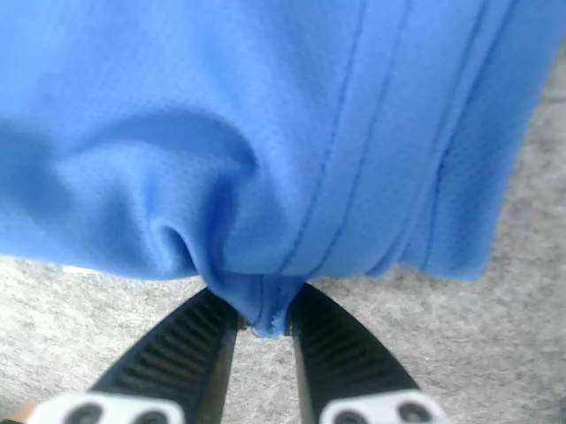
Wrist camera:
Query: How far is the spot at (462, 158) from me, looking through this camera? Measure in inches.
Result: 3.2 inches.
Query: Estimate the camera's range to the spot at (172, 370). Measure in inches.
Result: 3.4 inches.
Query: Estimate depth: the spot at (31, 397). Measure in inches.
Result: 8.3 inches.
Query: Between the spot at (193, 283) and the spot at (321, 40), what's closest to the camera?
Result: The spot at (321, 40).
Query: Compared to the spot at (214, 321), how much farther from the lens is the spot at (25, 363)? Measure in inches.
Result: 3.2 inches.
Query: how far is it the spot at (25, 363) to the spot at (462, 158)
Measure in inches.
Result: 8.0 inches.
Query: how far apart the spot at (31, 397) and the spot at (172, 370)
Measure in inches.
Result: 7.0 inches.
